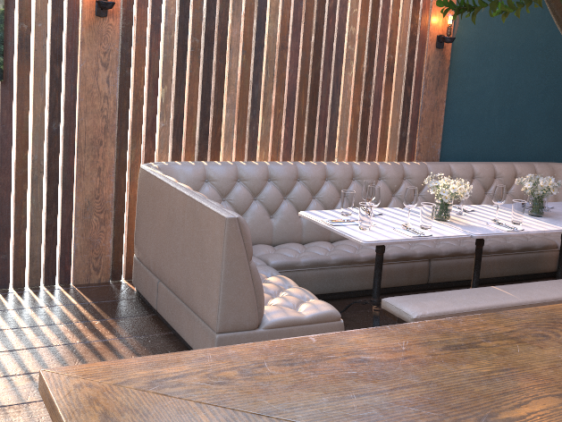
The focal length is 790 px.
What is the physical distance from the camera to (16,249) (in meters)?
5.27

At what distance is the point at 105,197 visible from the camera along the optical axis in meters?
5.44

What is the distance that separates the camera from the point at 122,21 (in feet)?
17.2

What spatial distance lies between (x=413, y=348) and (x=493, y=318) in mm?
383

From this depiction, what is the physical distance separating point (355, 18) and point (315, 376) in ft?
15.2

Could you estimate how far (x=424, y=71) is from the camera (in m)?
6.37

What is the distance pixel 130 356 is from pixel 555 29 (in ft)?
15.9

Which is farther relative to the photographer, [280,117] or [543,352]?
[280,117]

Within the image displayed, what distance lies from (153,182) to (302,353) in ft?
10.5

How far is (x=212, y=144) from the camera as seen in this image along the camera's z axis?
570 centimetres

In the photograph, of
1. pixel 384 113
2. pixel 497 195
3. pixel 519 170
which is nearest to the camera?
pixel 497 195

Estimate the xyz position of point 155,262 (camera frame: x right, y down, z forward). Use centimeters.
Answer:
(-76, 31, 491)

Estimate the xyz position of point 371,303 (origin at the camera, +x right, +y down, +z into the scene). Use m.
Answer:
(0.57, 0.59, 5.03)

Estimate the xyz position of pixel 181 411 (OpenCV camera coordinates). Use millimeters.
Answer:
(-192, 392, 1586)

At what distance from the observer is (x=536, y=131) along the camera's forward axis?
281 inches

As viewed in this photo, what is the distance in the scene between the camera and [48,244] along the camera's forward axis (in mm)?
5357

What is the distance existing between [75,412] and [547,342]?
1.22 m

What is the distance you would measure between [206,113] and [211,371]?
4.01m

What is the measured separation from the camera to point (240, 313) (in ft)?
13.4

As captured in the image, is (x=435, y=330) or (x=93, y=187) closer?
(x=435, y=330)

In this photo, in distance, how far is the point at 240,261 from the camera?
4026 millimetres

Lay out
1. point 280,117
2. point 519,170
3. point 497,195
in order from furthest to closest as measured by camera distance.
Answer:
point 519,170 → point 280,117 → point 497,195
